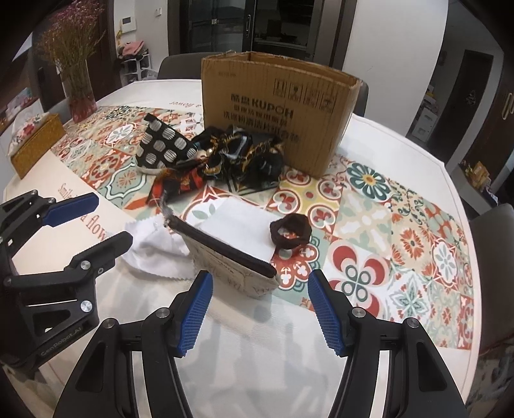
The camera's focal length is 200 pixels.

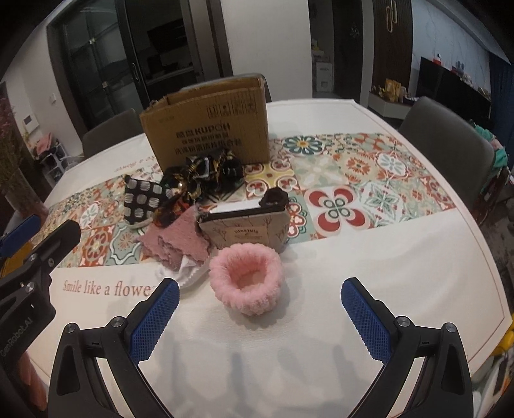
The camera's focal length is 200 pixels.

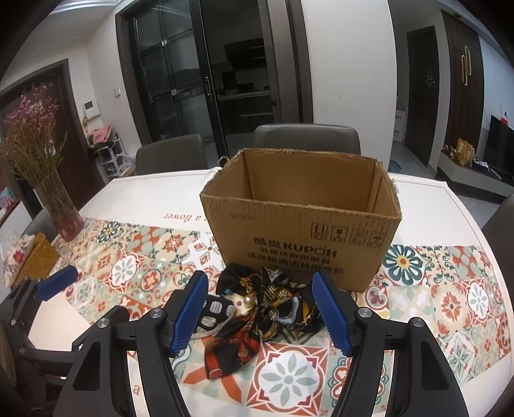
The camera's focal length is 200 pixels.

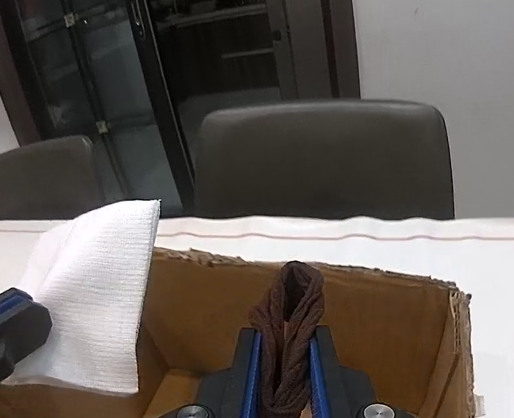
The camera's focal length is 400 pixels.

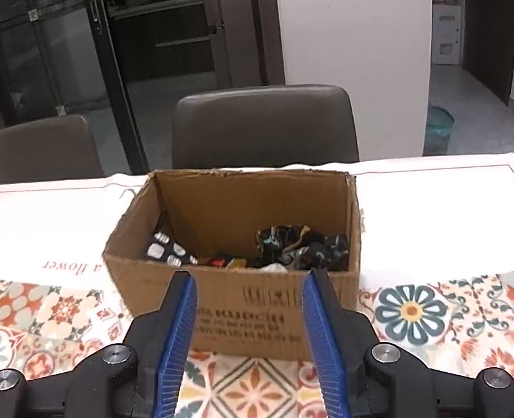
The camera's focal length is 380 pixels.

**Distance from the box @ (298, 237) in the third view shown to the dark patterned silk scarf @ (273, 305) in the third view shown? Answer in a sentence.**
The Euclidean distance from the dark patterned silk scarf @ (273, 305) in the third view shown to the box @ (298, 237) in the third view shown measures 84 mm.

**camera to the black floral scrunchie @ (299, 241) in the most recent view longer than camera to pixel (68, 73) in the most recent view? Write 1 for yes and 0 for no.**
0

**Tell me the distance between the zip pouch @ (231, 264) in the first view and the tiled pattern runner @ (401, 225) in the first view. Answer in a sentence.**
Between the zip pouch @ (231, 264) in the first view and the tiled pattern runner @ (401, 225) in the first view, the distance is 274 mm.

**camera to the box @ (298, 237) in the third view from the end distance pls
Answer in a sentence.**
The camera is separated from the box @ (298, 237) in the third view from the end by 219 mm.

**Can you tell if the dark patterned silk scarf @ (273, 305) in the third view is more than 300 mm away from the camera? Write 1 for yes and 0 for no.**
0

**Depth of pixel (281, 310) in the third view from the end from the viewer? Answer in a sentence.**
From where the picture was taken, pixel (281, 310) in the third view from the end is about 215 mm away.

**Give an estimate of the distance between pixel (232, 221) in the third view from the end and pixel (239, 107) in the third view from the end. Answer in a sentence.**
A string stretched from pixel (232, 221) in the third view from the end to pixel (239, 107) in the third view from the end would measure 3380 mm.

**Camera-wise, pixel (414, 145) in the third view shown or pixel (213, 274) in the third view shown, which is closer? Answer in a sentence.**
Of the two, pixel (414, 145) in the third view shown and pixel (213, 274) in the third view shown, the one nearest the camera is pixel (213, 274) in the third view shown.

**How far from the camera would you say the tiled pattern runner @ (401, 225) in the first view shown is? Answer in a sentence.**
Looking through the camera, the tiled pattern runner @ (401, 225) in the first view shown is about 257 mm away.

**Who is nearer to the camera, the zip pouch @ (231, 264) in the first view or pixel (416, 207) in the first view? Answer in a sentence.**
Between the zip pouch @ (231, 264) in the first view and pixel (416, 207) in the first view, the one more in the foreground is the zip pouch @ (231, 264) in the first view.

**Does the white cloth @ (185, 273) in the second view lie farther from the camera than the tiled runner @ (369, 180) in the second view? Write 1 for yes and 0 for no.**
0

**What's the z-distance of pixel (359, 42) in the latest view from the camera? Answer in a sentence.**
Along the camera's viewing axis, pixel (359, 42) in the latest view is 1309 mm out.

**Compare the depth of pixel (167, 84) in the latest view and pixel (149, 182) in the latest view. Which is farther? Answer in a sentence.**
Of pixel (167, 84) in the latest view and pixel (149, 182) in the latest view, the one farther from the camera is pixel (167, 84) in the latest view.

